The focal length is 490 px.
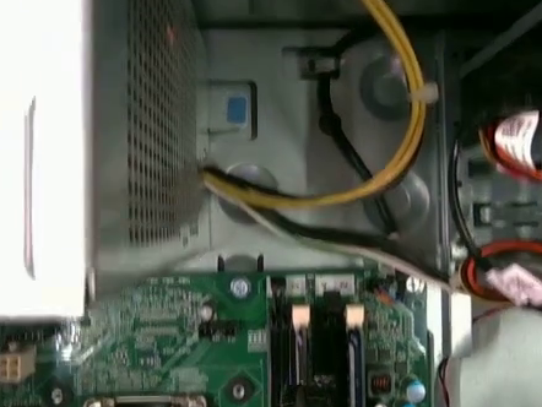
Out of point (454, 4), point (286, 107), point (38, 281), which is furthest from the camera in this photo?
point (286, 107)

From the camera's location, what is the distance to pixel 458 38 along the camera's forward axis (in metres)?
0.215

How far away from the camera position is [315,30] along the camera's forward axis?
21.9 centimetres

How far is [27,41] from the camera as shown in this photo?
0.063 metres

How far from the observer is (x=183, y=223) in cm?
14.0

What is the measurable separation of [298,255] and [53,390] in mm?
117

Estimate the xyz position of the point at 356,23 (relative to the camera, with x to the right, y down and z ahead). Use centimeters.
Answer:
(3.8, -7.9, 21.5)

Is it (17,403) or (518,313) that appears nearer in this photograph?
(17,403)

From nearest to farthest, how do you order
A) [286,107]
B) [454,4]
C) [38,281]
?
1. [38,281]
2. [454,4]
3. [286,107]

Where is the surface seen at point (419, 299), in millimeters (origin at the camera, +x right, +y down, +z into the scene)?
(64, 41, 206)

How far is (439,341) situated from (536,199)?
0.076 m

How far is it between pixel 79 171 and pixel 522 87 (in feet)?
0.456

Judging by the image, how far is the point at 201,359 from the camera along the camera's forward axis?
0.659 ft

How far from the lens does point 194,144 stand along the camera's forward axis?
0.169 meters

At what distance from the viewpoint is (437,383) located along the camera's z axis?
211mm

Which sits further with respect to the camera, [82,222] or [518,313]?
[518,313]

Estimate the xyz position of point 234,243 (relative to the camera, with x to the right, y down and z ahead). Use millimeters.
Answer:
(-16, 17, 213)

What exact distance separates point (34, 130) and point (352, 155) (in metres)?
0.165

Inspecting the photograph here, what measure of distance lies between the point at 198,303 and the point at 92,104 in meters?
0.149

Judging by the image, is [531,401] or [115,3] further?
[531,401]

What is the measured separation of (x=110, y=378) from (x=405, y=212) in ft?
0.474

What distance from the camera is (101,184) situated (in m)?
0.067

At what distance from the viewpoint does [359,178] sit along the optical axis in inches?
8.53
